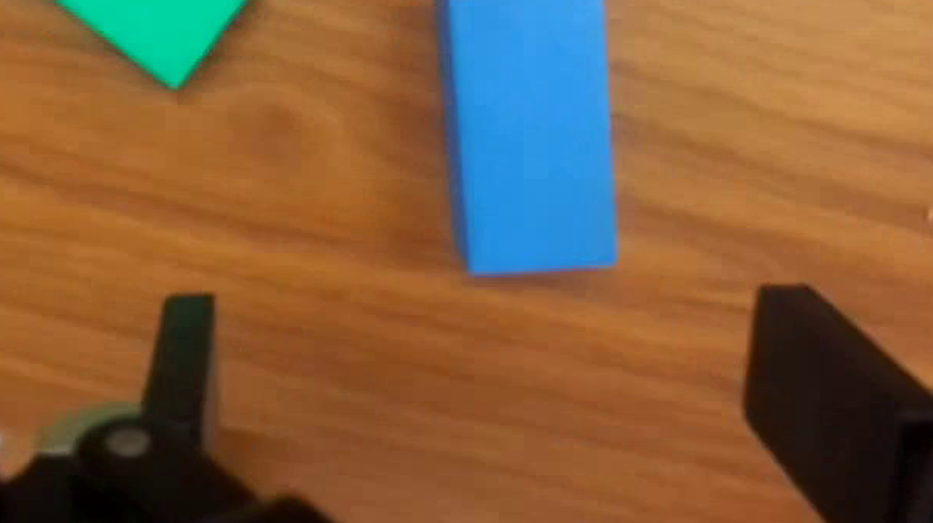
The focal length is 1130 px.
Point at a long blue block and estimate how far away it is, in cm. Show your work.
Position in the image: (532, 121)
Endpoints: (445, 123), (609, 113)
Span in the image = √((609 − 445)² + (123 − 113)²) = 164 px
Actual span ≈ 3.1 cm
Distance from the camera = focal length × actual span ÷ span in the image = 1130 × 3.1 ÷ 164 = 21.4 cm
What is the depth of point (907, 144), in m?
0.236
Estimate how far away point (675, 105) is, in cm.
23.7
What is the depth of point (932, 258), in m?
0.240
